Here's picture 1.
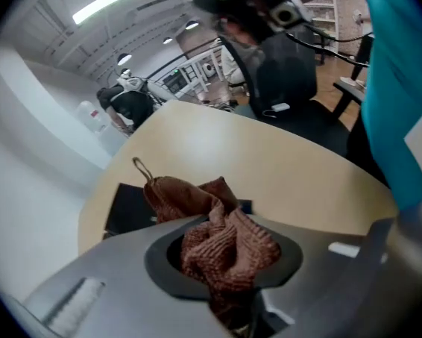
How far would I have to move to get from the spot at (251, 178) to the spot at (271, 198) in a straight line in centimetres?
3.7
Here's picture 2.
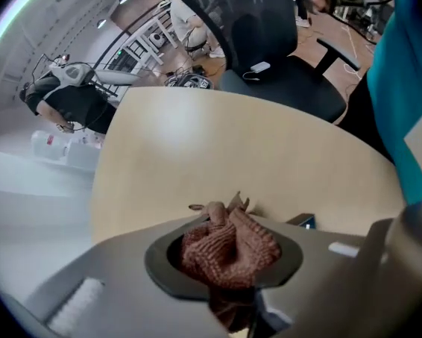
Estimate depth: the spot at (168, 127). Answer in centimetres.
20.1
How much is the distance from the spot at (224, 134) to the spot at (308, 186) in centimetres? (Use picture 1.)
16.2
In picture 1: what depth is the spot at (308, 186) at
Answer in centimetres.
10.7
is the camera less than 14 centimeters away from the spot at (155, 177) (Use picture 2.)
no
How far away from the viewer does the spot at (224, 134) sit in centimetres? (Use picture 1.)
20.9
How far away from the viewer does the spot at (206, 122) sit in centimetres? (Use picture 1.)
25.6
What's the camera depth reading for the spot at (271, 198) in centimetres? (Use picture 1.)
12.4
